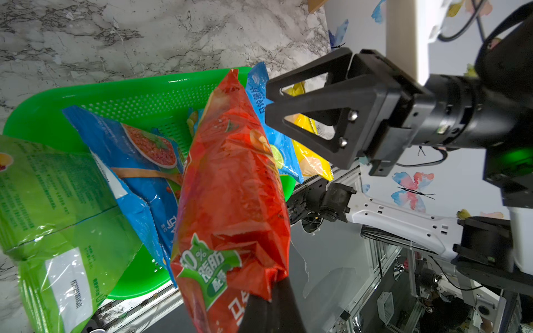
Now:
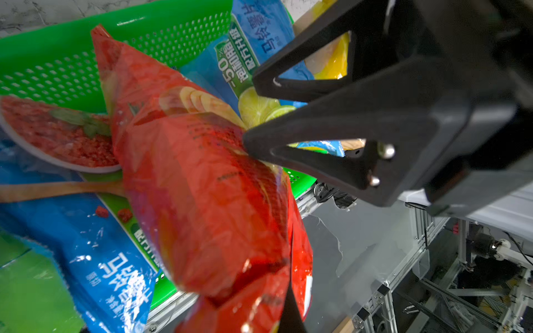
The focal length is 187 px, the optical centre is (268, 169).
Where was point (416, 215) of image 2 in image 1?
[370, 246]
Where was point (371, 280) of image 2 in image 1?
[334, 306]
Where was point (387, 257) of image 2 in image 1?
[348, 284]
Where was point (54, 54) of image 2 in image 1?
[127, 97]
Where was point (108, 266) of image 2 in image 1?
[169, 222]
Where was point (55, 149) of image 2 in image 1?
[148, 153]
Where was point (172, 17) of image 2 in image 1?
[201, 83]
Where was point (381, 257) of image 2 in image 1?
[342, 283]
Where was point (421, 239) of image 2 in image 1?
[377, 270]
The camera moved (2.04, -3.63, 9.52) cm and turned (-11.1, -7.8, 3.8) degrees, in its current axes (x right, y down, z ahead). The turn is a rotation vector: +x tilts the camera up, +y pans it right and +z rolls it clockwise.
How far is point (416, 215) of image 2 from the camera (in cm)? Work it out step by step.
In image 1: (370, 246)
Lens distortion: small
With the camera's turn undone = (370, 246) rotated by (11.1, 7.8, -3.8) degrees = (403, 203)
Disparity in x = 403 - 416 = -13 px
Pixels from centre = 403 - 268 = 135 px
Depth = (focal length * move right - pixels from centre * move ahead) / disparity = (187 * 2.04 - 135 * 9.52) / (-13) = (381.48 - 1285.2) / (-13) = -903.72 / (-13) = 69.5 cm
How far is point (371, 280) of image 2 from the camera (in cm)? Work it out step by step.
In image 1: (334, 306)
Lens distortion: small, but non-square pixels can throw off triangulation
Estimated depth ≈ 62.0 cm
